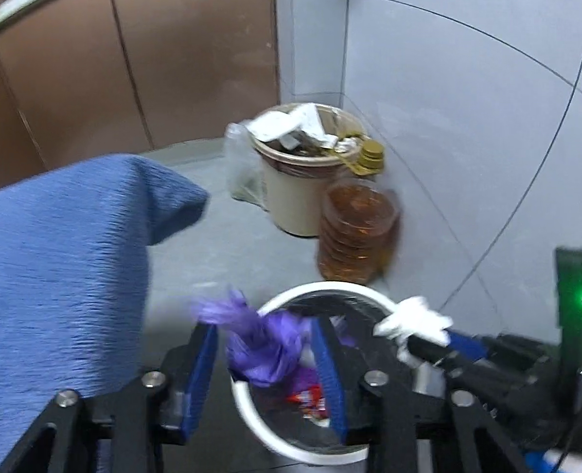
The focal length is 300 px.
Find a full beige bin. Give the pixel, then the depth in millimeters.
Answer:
(298,194), 671 millimeters

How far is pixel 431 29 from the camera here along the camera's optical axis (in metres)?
0.348

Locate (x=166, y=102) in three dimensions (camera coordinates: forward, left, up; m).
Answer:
(0.825, 0.389, 0.432)

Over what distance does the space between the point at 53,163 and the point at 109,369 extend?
1083 mm

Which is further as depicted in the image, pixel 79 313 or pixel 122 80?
pixel 122 80

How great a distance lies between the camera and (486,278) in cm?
36.4

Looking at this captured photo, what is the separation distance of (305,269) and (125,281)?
572 mm

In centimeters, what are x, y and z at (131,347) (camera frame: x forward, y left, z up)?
(18.8, 11.8, -8.3)

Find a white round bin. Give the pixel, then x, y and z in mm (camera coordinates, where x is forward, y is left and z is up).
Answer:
(250, 418), at (294, 43, -207)

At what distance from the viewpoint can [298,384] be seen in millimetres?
473

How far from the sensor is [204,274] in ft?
2.404

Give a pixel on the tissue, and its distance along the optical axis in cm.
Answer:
(415,318), 22.0 cm

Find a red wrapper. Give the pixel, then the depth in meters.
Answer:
[310,401], 0.443 meters

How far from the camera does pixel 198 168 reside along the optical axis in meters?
1.017

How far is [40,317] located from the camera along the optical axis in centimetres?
15.4

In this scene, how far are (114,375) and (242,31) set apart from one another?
0.892 m

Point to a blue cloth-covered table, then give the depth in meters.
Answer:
[50, 257], 0.190 meters

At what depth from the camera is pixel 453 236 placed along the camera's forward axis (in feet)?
1.430

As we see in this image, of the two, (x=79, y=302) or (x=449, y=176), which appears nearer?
(x=79, y=302)

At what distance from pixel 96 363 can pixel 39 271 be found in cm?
10.5

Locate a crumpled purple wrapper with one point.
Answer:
[269,350]

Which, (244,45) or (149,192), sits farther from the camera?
(244,45)

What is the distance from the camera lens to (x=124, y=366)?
0.172m
